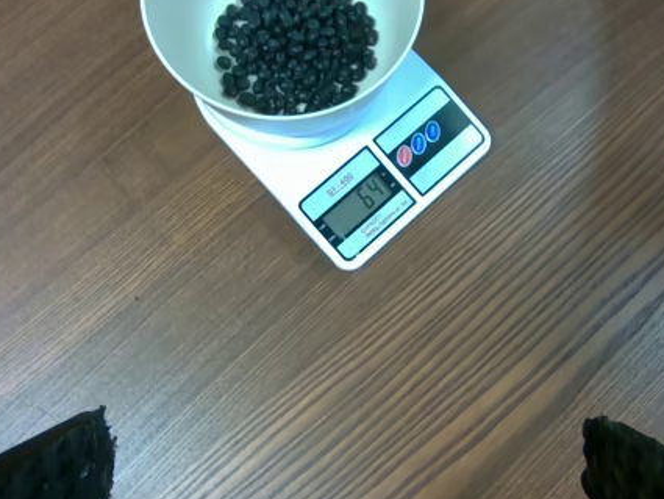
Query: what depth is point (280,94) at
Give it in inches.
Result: 13.9 in.
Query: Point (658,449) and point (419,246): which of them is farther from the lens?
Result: Point (419,246).
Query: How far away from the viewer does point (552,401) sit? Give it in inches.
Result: 14.0 in.
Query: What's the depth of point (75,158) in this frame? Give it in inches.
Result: 15.5 in.
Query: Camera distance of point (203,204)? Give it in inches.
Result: 15.2 in.
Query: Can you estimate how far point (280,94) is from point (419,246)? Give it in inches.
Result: 5.8 in.
